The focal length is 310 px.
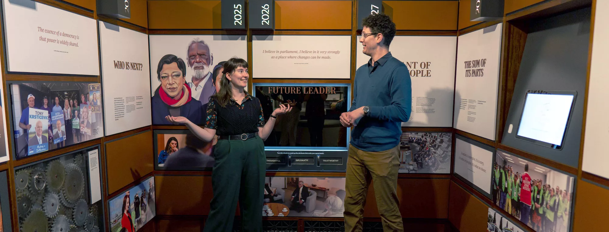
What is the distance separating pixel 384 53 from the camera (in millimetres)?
2361

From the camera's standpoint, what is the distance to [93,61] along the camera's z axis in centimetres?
243

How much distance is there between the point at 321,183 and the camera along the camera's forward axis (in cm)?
334

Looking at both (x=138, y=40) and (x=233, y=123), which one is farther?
(x=138, y=40)

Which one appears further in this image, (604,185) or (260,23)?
(260,23)

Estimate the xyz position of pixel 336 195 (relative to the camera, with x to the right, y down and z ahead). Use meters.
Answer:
(0.34, 0.86, 3.35)

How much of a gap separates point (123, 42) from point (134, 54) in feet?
0.69

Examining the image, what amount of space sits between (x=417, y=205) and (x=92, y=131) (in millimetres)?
3152

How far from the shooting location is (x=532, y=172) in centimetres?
215

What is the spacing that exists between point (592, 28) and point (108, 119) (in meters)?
3.39

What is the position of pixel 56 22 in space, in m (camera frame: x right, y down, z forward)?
(-1.66, -0.63, 2.07)

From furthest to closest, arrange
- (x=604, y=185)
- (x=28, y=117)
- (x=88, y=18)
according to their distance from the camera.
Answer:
1. (x=88, y=18)
2. (x=28, y=117)
3. (x=604, y=185)

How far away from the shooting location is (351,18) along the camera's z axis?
10.2ft

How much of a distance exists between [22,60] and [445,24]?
342 cm

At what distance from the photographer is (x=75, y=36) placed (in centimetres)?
222

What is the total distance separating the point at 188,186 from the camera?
338 cm

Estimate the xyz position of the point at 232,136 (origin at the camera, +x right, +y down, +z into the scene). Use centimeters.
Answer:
(-59, 17, 256)

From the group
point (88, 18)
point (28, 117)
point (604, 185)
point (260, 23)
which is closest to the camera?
point (604, 185)

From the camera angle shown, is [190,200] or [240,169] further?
[190,200]

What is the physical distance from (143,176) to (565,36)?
3748 millimetres

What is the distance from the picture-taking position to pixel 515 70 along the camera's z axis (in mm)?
2428

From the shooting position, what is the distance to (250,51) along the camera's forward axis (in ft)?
10.5

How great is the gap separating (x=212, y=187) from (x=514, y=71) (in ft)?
9.92
